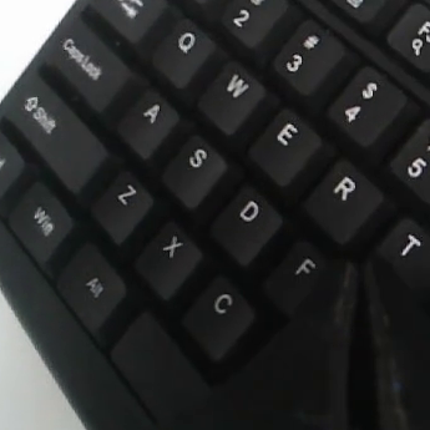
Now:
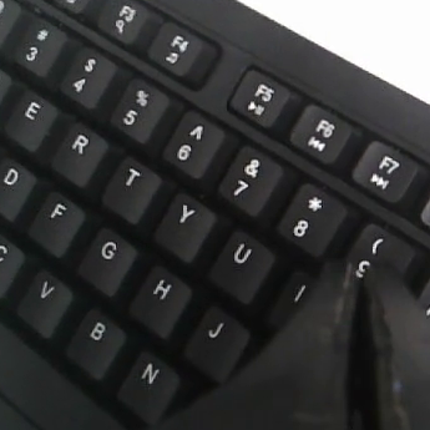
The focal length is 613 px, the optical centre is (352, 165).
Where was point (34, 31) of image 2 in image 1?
[300, 36]
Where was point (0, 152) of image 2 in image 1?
[238, 177]
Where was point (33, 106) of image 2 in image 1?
[287, 129]
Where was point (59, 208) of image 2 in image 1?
[307, 264]
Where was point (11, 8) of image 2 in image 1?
[275, 2]
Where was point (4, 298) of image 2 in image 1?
[221, 360]
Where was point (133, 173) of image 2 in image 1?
[412, 242]
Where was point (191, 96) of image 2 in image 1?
out of view
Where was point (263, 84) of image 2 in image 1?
out of view
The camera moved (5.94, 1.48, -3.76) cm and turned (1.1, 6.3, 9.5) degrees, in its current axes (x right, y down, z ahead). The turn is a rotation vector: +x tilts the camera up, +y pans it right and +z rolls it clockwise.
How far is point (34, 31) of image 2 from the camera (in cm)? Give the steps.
Same point in image 1: (300, 36)
Lens distortion: small
Corrected for the turn = (300, 36) rotated by (-1.1, -6.3, -9.5) degrees = (212, 62)
Shift in x = 212 - 34 = 178 px
Pixels from centre = 212 - 352 = -140 px
Depth = (focal length * move right - pixels from centre * move ahead) / shift = (613 * 5.94 - (-140) * (-3.76)) / 178 = (3641.22 - 526.4) / 178 = 3114.82 / 178 = 17.5 cm
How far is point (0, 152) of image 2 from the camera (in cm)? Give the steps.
Same point in image 1: (238, 177)
Lens distortion: too large to triangulate
Estimated depth ~ 17.7 cm
